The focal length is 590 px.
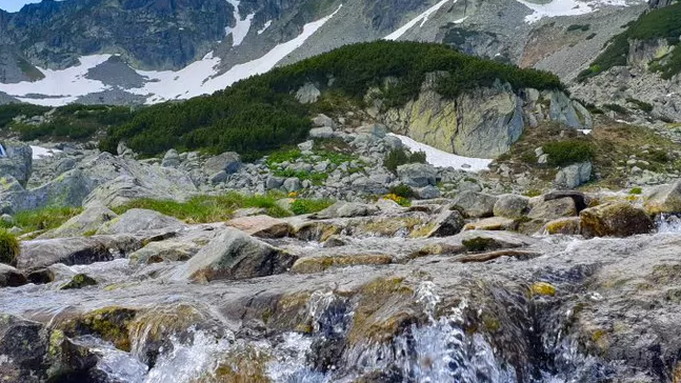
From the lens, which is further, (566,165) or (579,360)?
(566,165)

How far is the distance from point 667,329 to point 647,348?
0.32 metres

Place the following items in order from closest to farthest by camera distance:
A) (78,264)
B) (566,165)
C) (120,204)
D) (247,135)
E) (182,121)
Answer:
(78,264)
(120,204)
(566,165)
(247,135)
(182,121)

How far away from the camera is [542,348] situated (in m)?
5.80

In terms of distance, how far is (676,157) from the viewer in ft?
90.3

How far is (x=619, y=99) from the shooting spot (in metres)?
52.8

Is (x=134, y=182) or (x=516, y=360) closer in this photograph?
(x=516, y=360)

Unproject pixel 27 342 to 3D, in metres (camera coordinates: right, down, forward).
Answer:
(-2.66, 1.29, 5.58)

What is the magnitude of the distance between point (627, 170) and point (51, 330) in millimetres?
25849

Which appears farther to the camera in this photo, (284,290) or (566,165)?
(566,165)

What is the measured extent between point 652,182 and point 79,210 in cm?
2192

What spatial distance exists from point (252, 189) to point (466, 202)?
12.7 metres

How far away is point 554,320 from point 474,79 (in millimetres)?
31724

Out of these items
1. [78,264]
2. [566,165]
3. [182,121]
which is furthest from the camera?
[182,121]

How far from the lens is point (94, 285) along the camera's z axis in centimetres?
978

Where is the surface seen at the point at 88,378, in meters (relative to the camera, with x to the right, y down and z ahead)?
(-2.19, 1.64, 5.67)

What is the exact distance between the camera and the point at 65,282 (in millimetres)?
10011

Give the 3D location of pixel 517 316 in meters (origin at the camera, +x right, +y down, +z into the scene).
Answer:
(1.85, 1.30, 6.03)

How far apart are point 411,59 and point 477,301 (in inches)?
1437

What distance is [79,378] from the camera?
563 cm

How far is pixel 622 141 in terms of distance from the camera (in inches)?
1188

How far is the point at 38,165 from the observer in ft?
121

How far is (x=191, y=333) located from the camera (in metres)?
6.14
